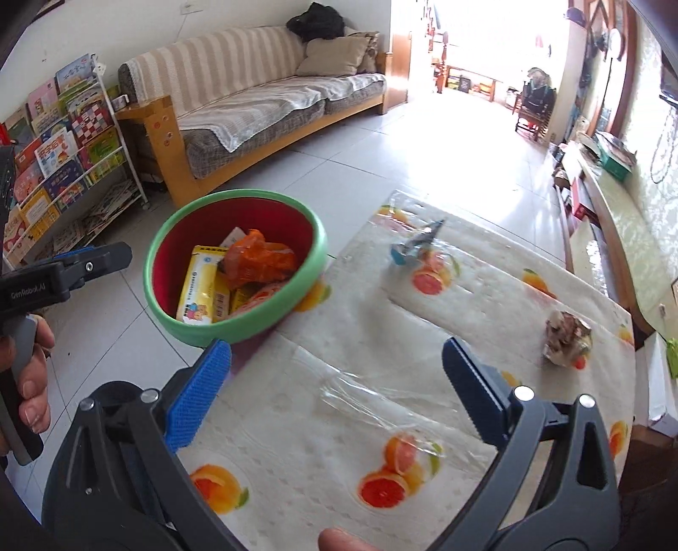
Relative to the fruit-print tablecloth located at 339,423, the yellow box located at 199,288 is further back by 10.0 cm.
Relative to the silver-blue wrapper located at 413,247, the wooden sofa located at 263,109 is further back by 69.2 cm.
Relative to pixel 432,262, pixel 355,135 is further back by 132.8 cm.
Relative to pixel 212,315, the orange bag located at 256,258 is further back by 4.8 cm.
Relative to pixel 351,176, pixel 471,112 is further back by 112.7 cm.
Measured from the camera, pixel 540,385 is 20.3 cm away.
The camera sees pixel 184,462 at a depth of 16.0 cm.
